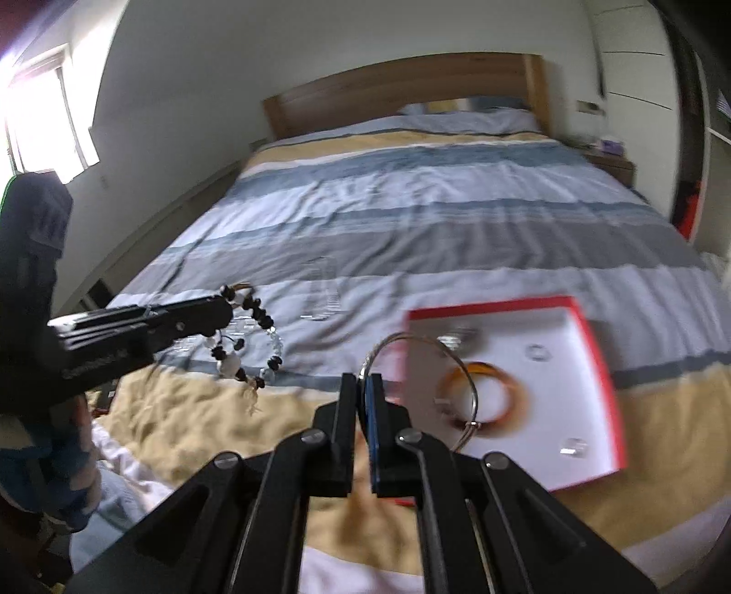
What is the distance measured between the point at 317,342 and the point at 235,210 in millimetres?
853

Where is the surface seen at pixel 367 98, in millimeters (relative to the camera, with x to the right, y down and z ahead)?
(38, -1296, 1389)

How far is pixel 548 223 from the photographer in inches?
16.84

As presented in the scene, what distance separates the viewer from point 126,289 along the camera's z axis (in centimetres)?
72.6

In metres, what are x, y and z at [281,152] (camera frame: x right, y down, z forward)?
(-0.447, -0.868, 1.356)

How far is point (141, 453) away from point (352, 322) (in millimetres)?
379

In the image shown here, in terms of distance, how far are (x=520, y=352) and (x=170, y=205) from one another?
1.948 metres

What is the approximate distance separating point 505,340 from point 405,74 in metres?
1.716

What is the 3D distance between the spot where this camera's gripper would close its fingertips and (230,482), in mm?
82

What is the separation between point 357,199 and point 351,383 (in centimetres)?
67.5

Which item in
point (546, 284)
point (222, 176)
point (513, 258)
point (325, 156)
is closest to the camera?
point (546, 284)

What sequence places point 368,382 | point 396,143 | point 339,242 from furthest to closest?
point 396,143, point 339,242, point 368,382

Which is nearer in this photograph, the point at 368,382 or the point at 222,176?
the point at 368,382

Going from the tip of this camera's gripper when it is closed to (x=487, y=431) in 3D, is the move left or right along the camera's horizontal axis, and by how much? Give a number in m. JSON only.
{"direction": "right", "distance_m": 0.117}

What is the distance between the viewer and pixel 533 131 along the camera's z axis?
101.7cm

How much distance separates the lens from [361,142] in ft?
4.029

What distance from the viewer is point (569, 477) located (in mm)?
162

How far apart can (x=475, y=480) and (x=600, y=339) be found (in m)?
0.309

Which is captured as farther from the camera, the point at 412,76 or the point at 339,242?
the point at 412,76

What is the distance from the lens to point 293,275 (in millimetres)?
496

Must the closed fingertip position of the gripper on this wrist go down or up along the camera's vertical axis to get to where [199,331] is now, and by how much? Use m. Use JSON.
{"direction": "up", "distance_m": 0.023}

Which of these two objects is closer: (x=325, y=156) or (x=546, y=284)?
(x=546, y=284)

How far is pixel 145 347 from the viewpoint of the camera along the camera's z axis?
0.095 m

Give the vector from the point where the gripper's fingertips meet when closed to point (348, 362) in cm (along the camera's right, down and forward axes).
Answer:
(-1.6, 2.8, 20.1)

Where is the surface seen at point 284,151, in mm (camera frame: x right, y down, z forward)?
(-433, -881, 1360)

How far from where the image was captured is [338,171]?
1016 millimetres

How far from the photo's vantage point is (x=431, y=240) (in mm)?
474
